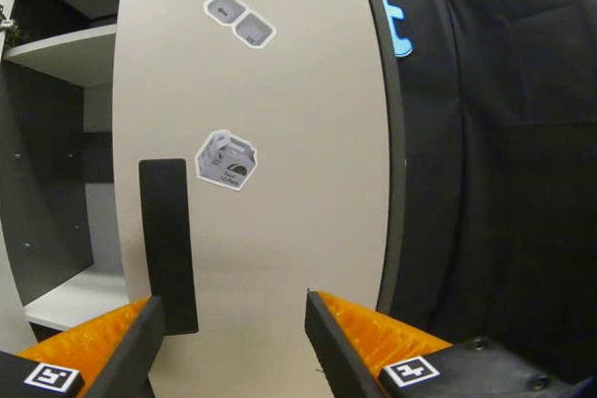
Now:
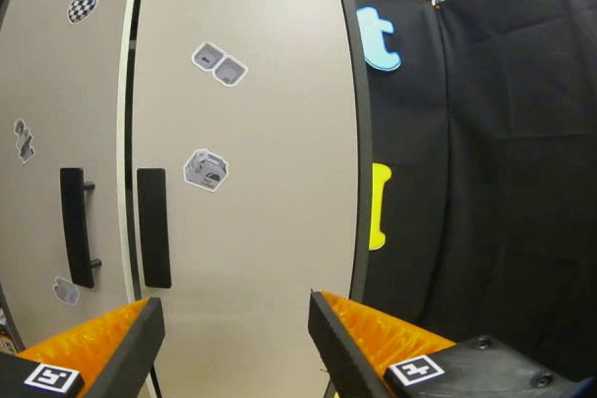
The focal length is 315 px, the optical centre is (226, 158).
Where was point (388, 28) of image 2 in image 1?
[397, 13]
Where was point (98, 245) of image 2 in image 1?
[105, 242]
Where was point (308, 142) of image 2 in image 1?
[336, 125]
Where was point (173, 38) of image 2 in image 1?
[183, 15]
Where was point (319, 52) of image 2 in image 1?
[342, 29]
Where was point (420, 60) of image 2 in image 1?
[431, 47]
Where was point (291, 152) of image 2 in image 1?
[318, 136]
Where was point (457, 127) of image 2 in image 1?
[471, 115]
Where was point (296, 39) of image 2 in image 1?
[317, 15]
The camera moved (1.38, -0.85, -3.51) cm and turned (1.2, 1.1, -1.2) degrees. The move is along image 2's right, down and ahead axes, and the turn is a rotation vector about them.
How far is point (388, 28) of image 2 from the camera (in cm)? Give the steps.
In image 1: (397, 13)
Lens distortion: too large to triangulate
Depth by eye ~ 95.4 cm
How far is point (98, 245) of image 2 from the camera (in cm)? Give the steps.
In image 1: (105, 242)
Lens distortion: too large to triangulate
Depth by eye ~ 32.4 cm
